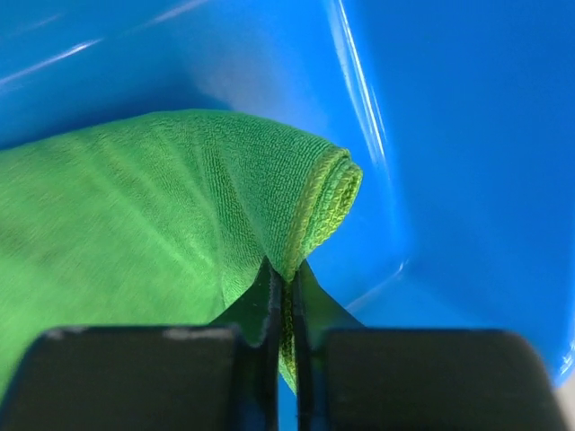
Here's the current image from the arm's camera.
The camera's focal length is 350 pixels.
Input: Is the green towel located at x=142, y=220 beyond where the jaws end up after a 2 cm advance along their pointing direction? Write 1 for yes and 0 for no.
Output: 1
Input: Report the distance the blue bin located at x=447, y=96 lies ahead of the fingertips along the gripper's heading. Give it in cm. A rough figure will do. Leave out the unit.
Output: 9
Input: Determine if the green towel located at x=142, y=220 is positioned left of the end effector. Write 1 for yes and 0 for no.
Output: 1
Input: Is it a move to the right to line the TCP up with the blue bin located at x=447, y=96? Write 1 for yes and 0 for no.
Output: 1
